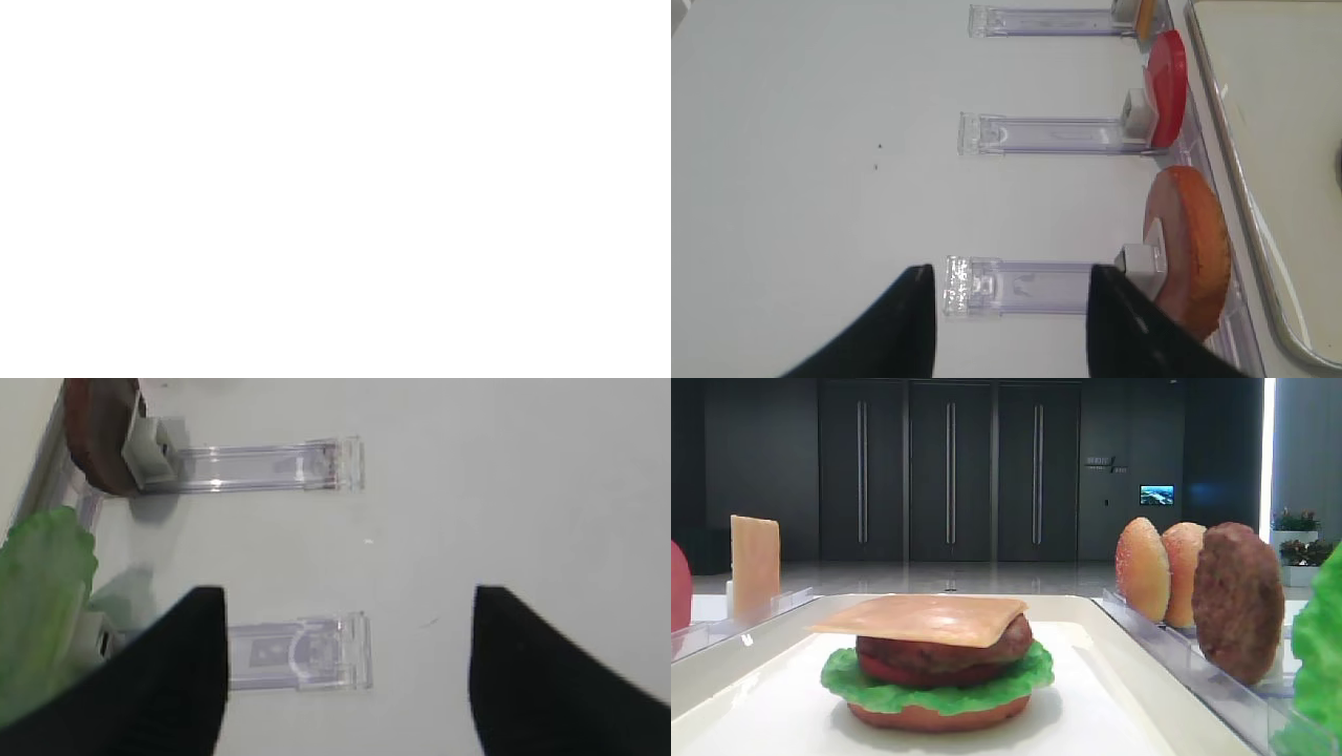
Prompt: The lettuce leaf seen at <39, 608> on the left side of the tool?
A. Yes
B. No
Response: A. Yes

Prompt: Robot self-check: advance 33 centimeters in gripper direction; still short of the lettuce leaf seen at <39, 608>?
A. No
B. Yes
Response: A. No

